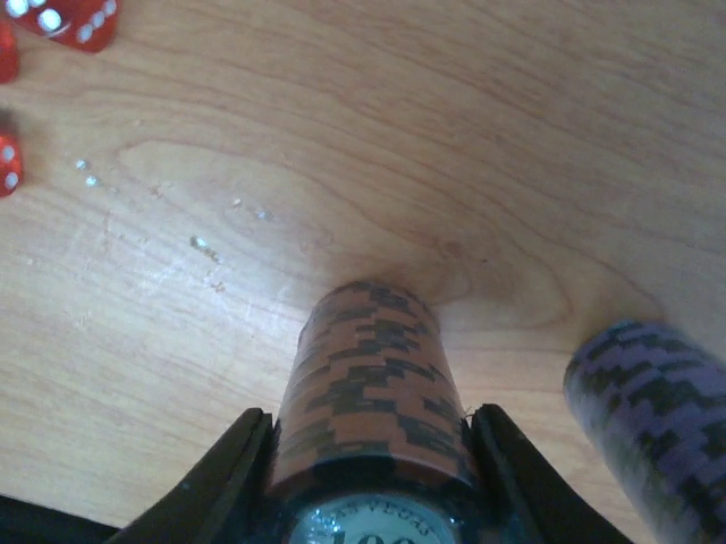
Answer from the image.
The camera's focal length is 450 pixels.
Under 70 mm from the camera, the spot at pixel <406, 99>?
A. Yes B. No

B. No

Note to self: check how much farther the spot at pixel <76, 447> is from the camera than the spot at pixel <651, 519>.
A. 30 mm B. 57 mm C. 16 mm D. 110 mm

B. 57 mm

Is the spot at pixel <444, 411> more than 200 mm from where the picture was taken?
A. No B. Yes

A. No

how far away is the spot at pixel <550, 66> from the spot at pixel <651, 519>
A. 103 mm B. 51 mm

A. 103 mm

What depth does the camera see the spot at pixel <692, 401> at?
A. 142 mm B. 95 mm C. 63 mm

B. 95 mm

